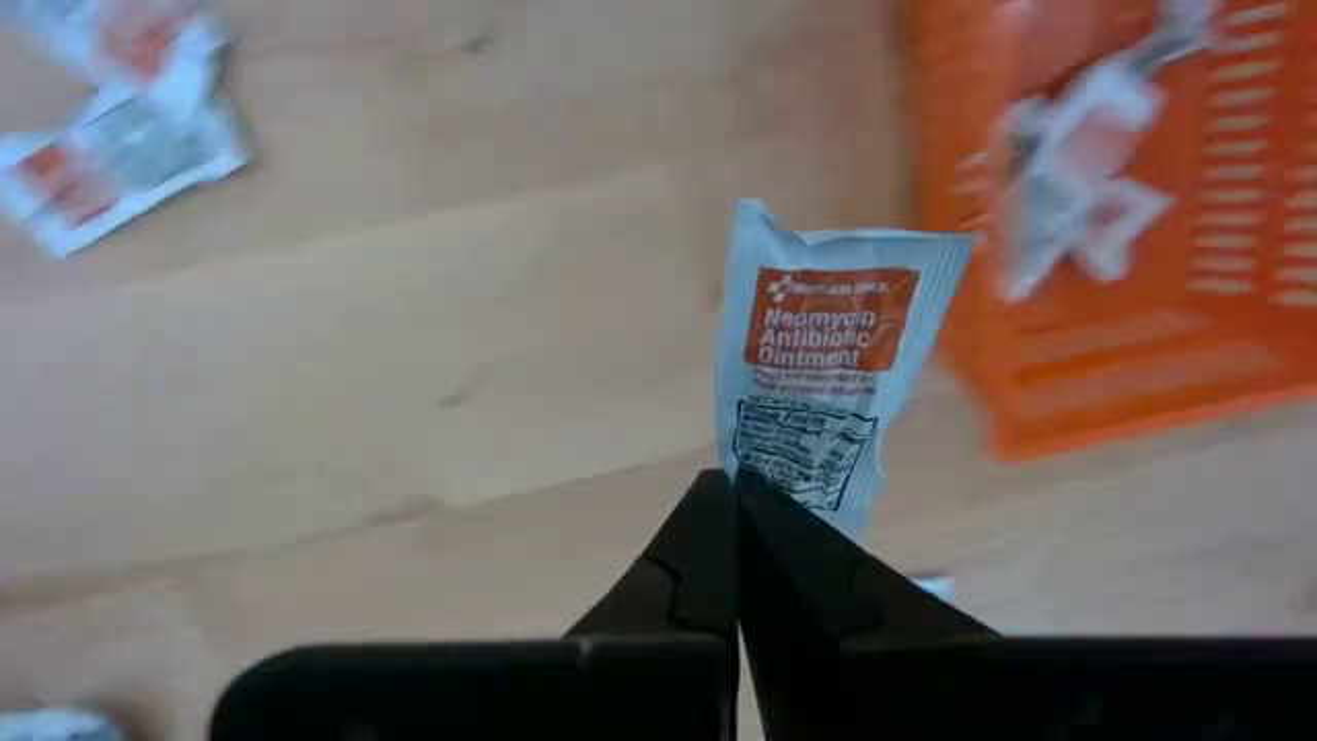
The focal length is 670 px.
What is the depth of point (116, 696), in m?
0.23
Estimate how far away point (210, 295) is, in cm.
18.7
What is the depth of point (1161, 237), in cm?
21.2
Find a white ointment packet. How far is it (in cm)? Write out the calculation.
Pixel: (834, 359)
Edge pixels: (721, 317), (910, 388)
Apparent size = sqrt((910 - 721)**2 + (388 - 317)**2) = 202 px
Actual size ~ 3.0 cm
Distance from the camera = focal length * actual size / apparent size = 670 * 3.0 / 202 = 10.0 cm
